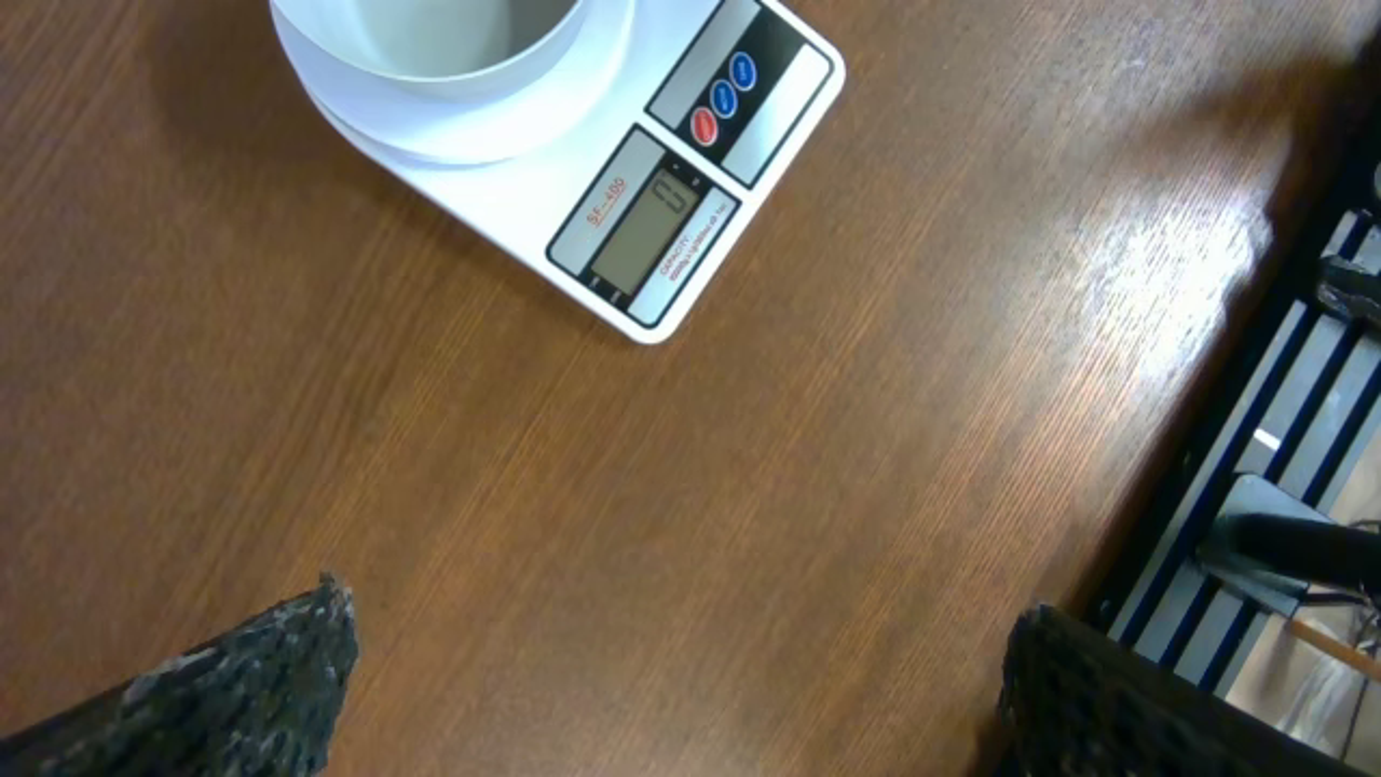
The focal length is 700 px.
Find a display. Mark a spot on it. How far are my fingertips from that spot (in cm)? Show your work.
Where the fingertips would meet: at (684, 637), depth ≈ 9.5 cm
Display: at (663, 206), depth ≈ 29.4 cm
Ahead = object depth - fingertip depth = 29.4 - 9.5 = 19.9 cm
Right of the fingertips ≈ -1.1 cm
Down from the fingertips ≈ -11.1 cm
Total distance = √(ahead² + right² + down²) = √(19.9² + (-1.1)² + (-11.1)²) = 22.8 cm
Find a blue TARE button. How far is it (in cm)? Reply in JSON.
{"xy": [741, 63], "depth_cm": 29.5}
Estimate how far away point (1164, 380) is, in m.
0.321
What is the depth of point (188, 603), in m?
0.300
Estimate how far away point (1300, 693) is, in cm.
31.6
